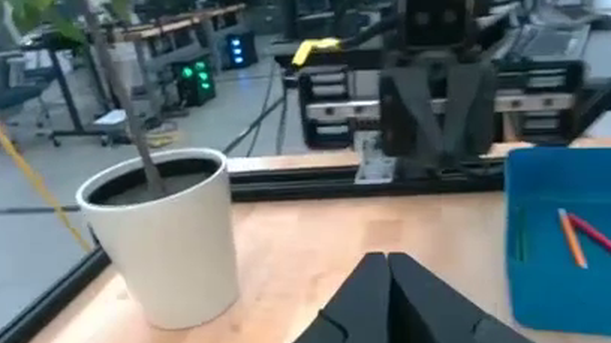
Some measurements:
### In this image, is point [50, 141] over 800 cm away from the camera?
Nope

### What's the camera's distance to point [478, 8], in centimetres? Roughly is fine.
About 30 cm

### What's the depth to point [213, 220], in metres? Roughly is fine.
About 0.43 m

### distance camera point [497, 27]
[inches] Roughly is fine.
About 46 in

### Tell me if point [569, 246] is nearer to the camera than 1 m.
Yep

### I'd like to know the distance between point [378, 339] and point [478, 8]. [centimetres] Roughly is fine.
About 28 cm

